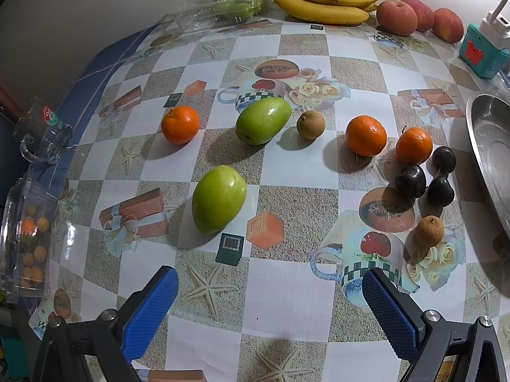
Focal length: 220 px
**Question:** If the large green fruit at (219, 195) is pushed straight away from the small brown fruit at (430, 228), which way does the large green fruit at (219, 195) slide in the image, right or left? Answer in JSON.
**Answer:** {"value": "left"}

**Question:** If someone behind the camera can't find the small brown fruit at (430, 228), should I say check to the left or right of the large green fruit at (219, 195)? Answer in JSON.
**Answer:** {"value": "right"}

